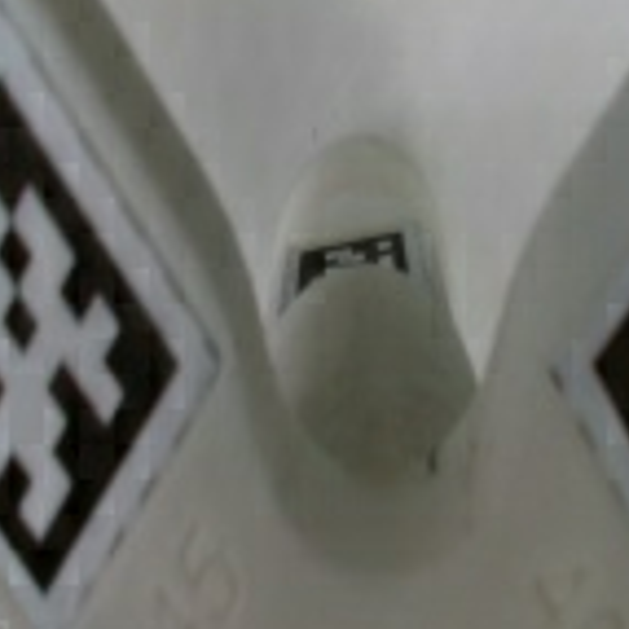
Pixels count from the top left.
Compare the depth of the spot at column 10, row 468 and the spot at column 292, row 230. Which is farther? Format: JSON -> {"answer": "spot at column 292, row 230"}
Not the pixel distance, the real one: how far is the spot at column 574, row 472 from the spot at column 371, row 186? (Unit: centimeters) Format: JSON -> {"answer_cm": 8.9}
Which is nearer to the camera, would you say: the spot at column 574, row 472 or the spot at column 494, row 32? Format: JSON -> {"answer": "spot at column 574, row 472"}
Give the depth of the spot at column 349, row 24 relative to the camera. (Unit: centimeters) Format: JSON -> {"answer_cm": 16.0}
What's the straight distance from the spot at column 292, row 230 over to the spot at column 494, row 32? (Unit: centimeters) Format: JSON -> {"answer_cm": 5.3}
which one is more distant the spot at column 371, row 186 or the spot at column 252, row 618
Format: JSON -> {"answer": "spot at column 371, row 186"}
Not the pixel distance, the real one: how far is the spot at column 10, row 468 from the spot at column 252, row 618? (Unit: centimeters) Format: JSON -> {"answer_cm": 2.2}
